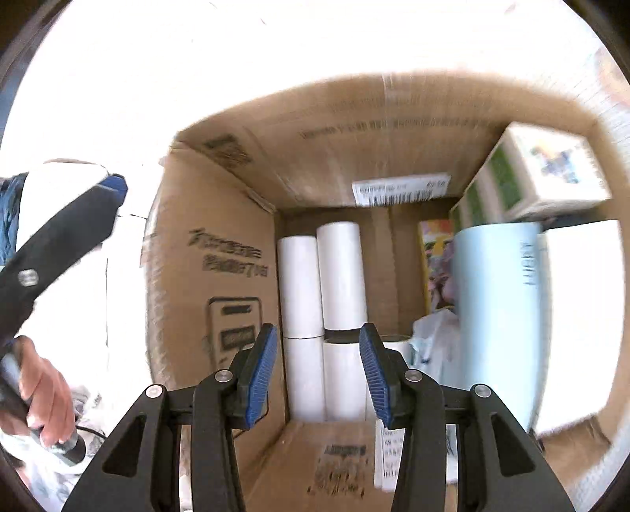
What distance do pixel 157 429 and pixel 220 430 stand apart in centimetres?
2.2

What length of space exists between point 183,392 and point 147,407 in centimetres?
1.8

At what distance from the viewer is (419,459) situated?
0.130 feet

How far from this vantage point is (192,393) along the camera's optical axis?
73 mm

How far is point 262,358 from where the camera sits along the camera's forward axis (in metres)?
0.094

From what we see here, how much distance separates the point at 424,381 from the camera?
6.7 cm

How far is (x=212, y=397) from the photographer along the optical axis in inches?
2.62

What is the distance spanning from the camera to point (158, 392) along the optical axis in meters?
0.065

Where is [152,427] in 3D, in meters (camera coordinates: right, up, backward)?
(-0.051, -0.051, -0.048)

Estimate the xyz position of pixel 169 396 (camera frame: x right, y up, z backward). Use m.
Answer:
(-0.057, -0.051, -0.069)

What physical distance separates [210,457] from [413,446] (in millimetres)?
52

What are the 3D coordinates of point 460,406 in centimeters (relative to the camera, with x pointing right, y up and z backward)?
(4.6, -4.6, -5.7)

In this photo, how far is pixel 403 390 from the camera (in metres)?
0.067

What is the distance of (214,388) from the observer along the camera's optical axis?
0.071 m

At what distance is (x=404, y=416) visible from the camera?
58 mm
